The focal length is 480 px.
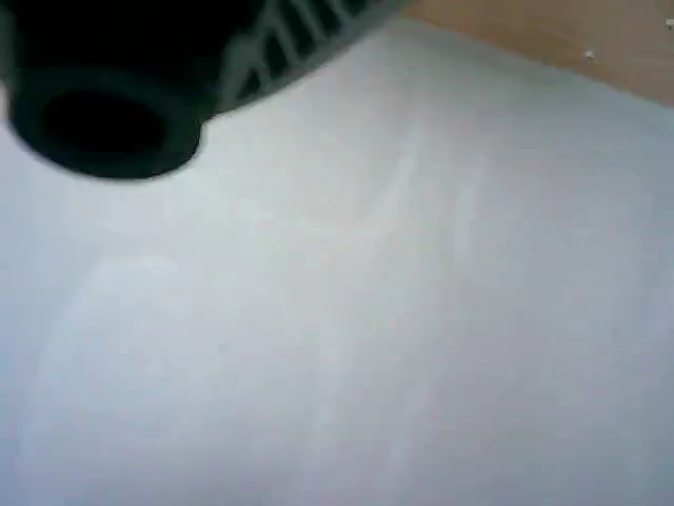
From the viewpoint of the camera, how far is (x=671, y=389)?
0.821ft

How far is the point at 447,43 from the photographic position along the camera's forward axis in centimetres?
20.7

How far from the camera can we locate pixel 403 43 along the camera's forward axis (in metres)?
0.21
